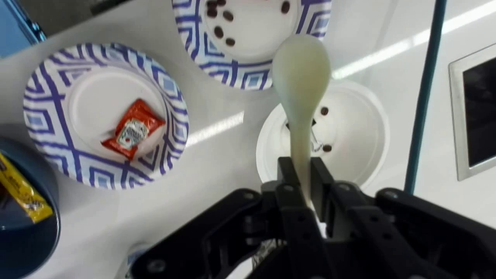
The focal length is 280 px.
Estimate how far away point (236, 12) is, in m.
0.296
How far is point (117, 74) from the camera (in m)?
0.291
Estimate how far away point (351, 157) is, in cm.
36.6
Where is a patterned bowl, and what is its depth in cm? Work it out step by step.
Location: (46, 120)
Endpoints: (105, 44), (107, 188)
Apparent size = √((107 − 105)² + (188 − 44)²) = 144 px
Physical size ≈ 14.9 cm
Distance = focal length × physical size / apparent size = 280 × 14.9 / 144 = 29.0 cm
